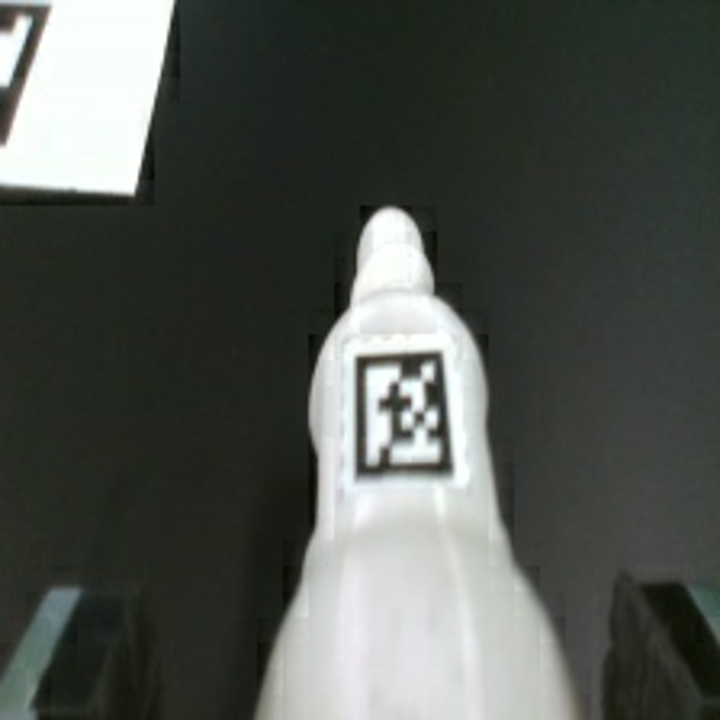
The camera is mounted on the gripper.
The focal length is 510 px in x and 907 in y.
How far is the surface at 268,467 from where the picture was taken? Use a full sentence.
The surface at 268,467 appears at a camera distance of 147 millimeters.
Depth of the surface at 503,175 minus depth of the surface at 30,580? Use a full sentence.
The camera's distance to the surface at 503,175 is greater than its distance to the surface at 30,580 by 58 millimeters.
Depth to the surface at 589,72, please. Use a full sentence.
The surface at 589,72 lies at roughly 214 millimeters from the camera.
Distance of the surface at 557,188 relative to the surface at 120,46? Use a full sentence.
Measured in 3D, the distance from the surface at 120,46 to the surface at 557,188 is 176 millimeters.
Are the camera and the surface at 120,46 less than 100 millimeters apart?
no
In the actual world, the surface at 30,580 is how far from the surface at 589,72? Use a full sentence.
Between the surface at 30,580 and the surface at 589,72, the distance is 223 millimeters.
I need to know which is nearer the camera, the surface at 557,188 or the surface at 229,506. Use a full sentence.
Of the surface at 557,188 and the surface at 229,506, the one in front from the camera's view is the surface at 229,506.
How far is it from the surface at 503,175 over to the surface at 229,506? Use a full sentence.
A string stretched from the surface at 503,175 to the surface at 229,506 would measure 120 millimeters.
